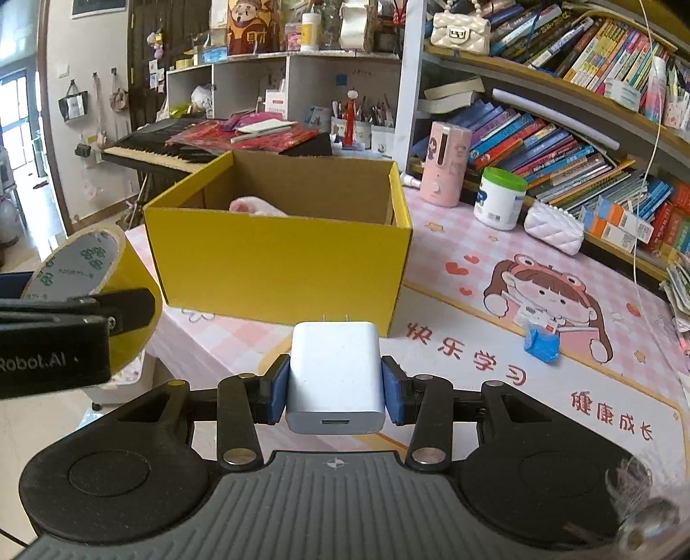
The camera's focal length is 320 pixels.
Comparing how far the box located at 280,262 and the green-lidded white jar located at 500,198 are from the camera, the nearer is the box.
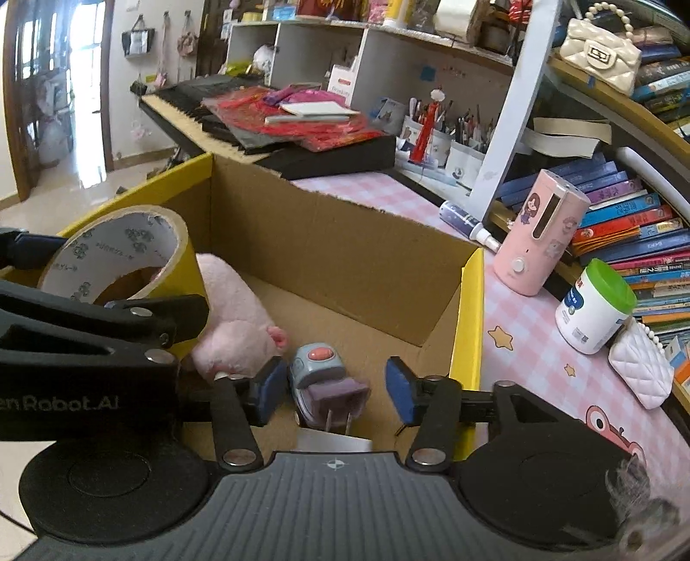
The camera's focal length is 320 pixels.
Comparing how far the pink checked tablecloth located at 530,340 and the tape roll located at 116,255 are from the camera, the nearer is the tape roll.
